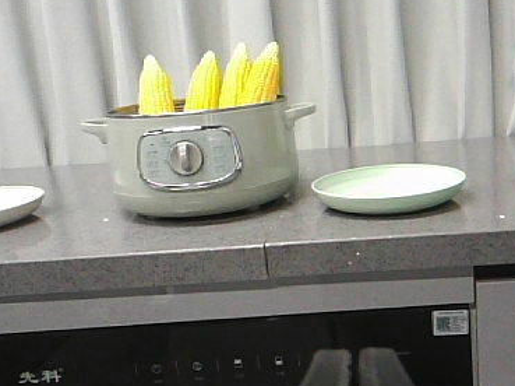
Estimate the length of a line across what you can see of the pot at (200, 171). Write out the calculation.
Physical size ≈ 12.3 cm
Edge pixels: (197, 111), (203, 214)
Size in pixels = √((203 - 197)² + (214 - 111)²) = 103 px
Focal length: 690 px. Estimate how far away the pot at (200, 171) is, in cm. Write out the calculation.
Depth = focal length × physical size / size in pixels = 690 × 12.3 / 103 = 82.4 cm
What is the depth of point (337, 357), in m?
0.114
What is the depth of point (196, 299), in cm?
77.5
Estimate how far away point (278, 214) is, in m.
0.863
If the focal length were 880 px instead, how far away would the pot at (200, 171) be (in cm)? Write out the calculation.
Depth = focal length × physical size / size in pixels = 880 × 12.3 / 103 = 105.1 cm
